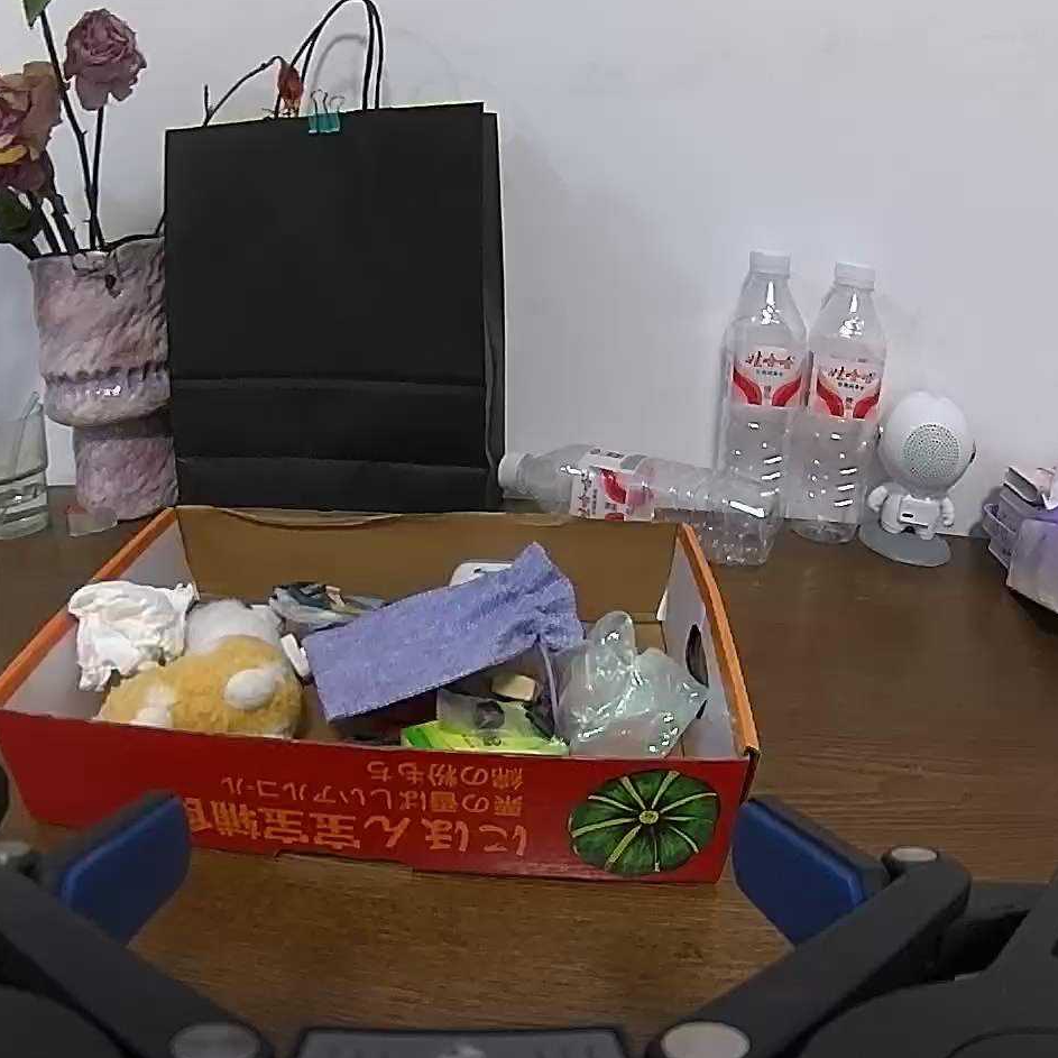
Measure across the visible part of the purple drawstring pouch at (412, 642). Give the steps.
Physical size: about 13.9 cm
Opposite edges: (311, 675), (573, 590)
Apparent size = sqrt((573 - 311)^2 + (675 - 590)^2) = 275 px
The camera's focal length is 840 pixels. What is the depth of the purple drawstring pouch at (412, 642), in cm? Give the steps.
Distance = focal length * physical size / apparent size = 840 * 13.9 / 275 = 42.5 cm
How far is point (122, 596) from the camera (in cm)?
40.0
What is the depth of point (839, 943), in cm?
6.9
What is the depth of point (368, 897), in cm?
33.3
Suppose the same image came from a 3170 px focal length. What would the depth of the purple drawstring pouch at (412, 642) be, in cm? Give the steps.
Distance = focal length * physical size / apparent size = 3170 * 13.9 / 275 = 160.2 cm
